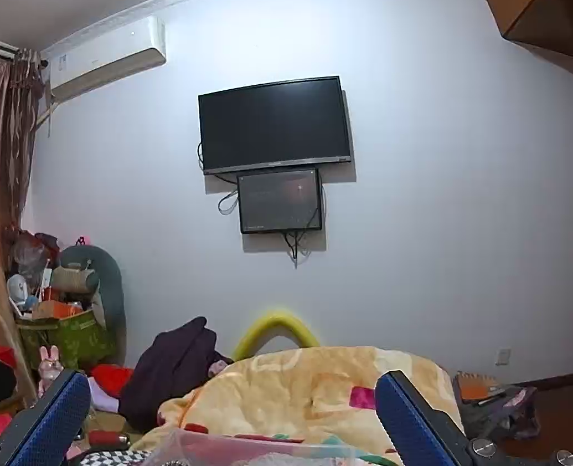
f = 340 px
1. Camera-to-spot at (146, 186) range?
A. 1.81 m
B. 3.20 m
A
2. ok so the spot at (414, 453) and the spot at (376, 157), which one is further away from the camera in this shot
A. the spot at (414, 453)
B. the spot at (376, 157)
B
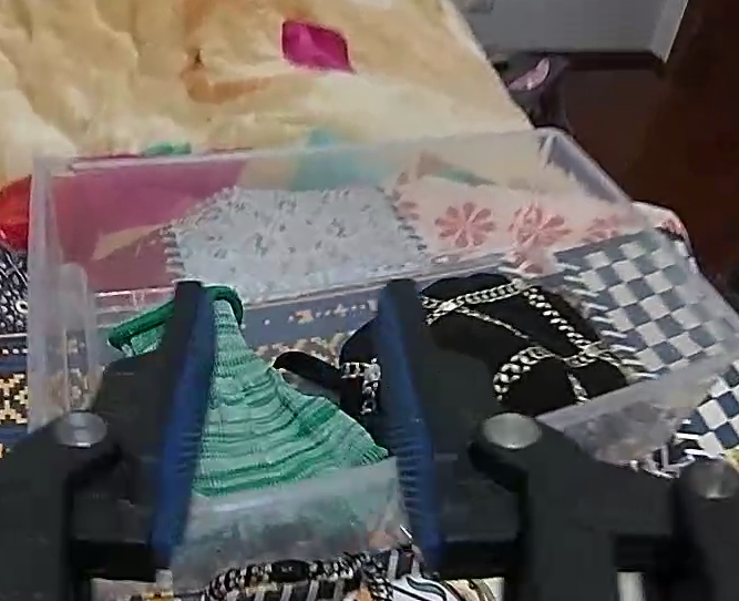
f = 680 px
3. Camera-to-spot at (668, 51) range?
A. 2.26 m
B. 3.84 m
A
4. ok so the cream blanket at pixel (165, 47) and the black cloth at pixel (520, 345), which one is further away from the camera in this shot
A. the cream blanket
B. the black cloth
A
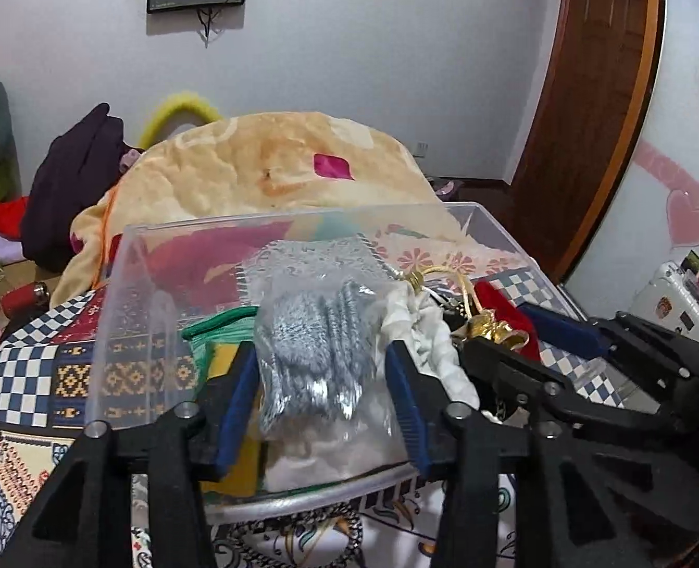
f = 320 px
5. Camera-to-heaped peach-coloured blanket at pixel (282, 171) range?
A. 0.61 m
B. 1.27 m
A
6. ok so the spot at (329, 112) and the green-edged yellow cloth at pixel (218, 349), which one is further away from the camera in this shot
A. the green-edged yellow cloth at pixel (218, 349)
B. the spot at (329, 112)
B
